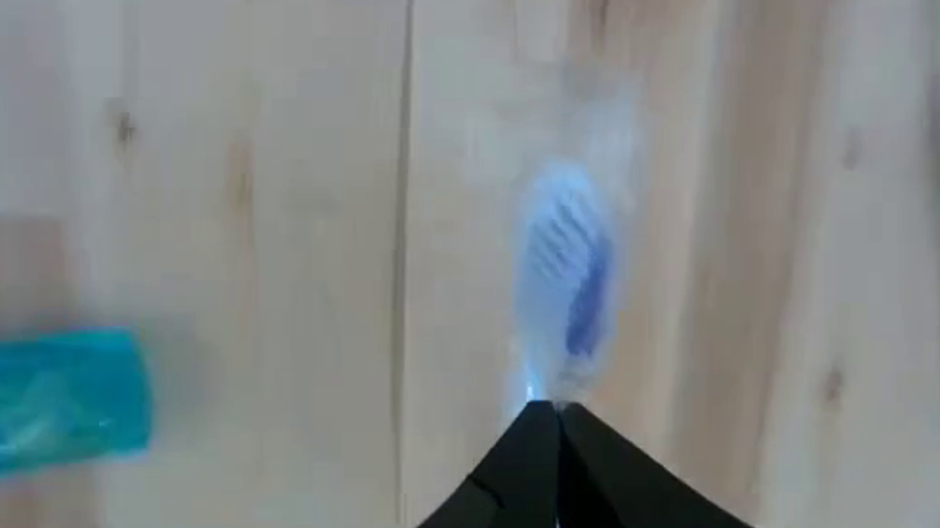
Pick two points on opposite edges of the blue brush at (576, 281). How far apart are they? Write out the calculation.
Real span: about 2.9 cm
Edges: (517, 281), (611, 281)
Span in the image = 611 - 517 = 94 px
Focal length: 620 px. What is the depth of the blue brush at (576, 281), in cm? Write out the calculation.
Distance from the camera = focal length * real span / span in the image = 620 * 2.9 / 94 = 19.1 cm
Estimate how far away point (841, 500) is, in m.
0.219
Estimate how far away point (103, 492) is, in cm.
19.0
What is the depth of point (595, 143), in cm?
18.4
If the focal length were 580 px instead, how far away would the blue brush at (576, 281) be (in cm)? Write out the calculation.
Distance from the camera = focal length * real span / span in the image = 580 * 2.9 / 94 = 17.9 cm
